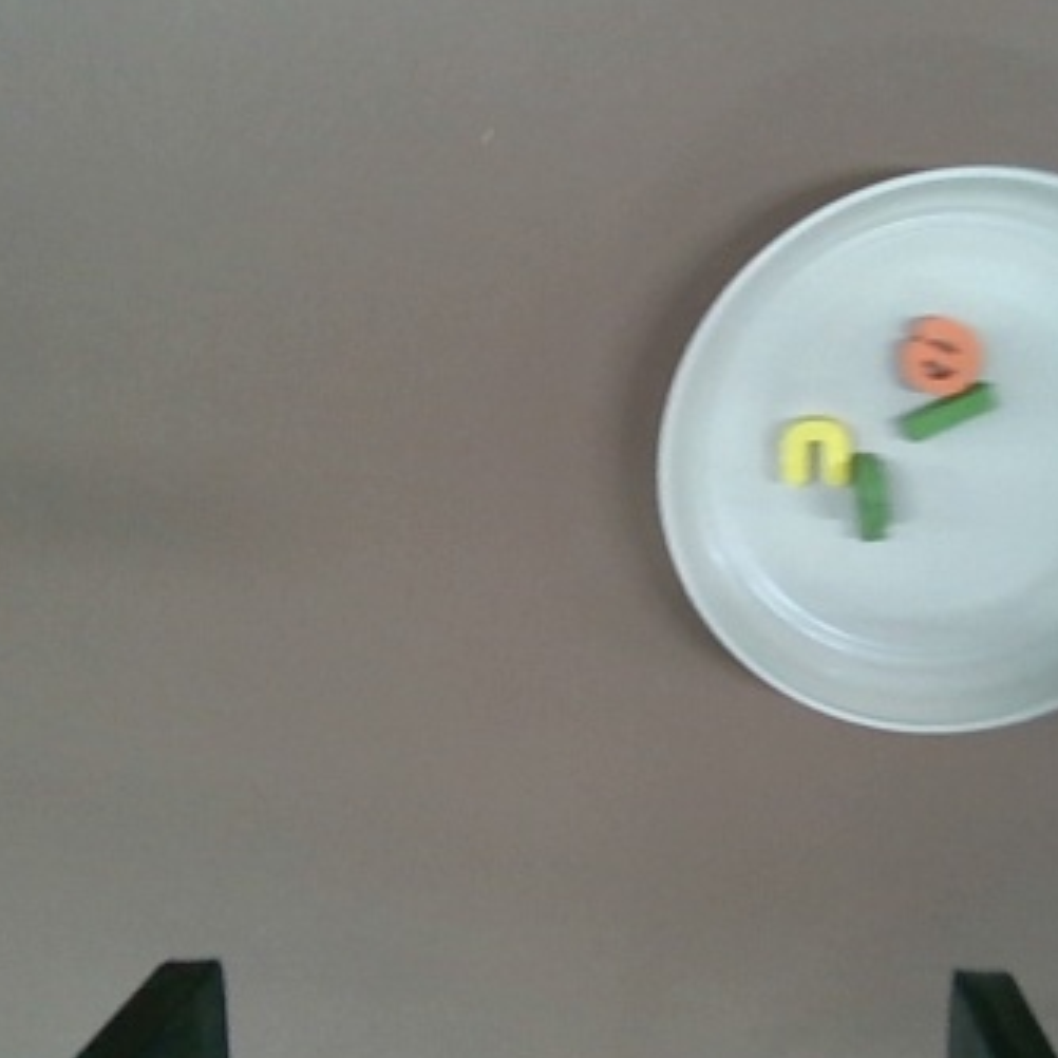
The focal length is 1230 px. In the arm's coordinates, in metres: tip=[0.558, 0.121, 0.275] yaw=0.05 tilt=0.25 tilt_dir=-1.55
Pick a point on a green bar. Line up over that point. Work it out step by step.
Green bar: pixel (929, 419)
Spot straight below the gripper: (644, 428)
Gap right in the picture ≈ 0.097 m
Gap up in the picture ≈ 0.004 m
Picture right, in the arm's axes = (cos(yaw), sin(yaw)) = (cos(0.05), sin(0.05)) = (0.999, 0.050)
Picture up, in the arm's axes = (-sin(yaw), cos(yaw)) = (-0.050, 0.999)
Move = gap right × picture right + gap up × picture up = 0.097 × (0.999, 0.050) + 0.004 × (-0.050, 0.999) = (0.097, 0.009) m
New position = tip + move = (0.558, 0.121) + (0.097, 0.009) = (0.655, 0.130) m
Distance to move = √(0.097² + 0.009²) = 0.097 m
Lined up before the move (within 0.02 m)? 0.097 ≥ 0.02, so no
